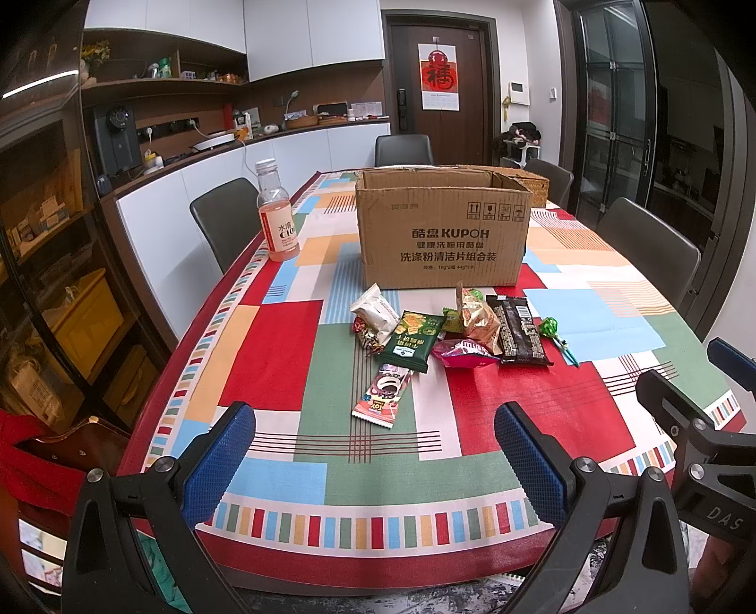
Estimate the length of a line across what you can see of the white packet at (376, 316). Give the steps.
True size ≈ 3.6 cm
Edge pixels: (367, 324), (391, 305)
Size in the image = √((391 − 367)² + (324 − 305)²) = 31 px
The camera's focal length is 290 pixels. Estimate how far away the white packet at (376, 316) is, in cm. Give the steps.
Depth = focal length × true size / size in the image = 290 × 3.6 / 31 = 33.7 cm
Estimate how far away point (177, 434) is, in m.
0.243
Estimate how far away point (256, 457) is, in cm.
23.1
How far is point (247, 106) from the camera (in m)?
1.792
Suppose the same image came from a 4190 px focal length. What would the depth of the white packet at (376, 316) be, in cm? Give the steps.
Depth = focal length × true size / size in the image = 4190 × 3.6 / 31 = 486.6 cm
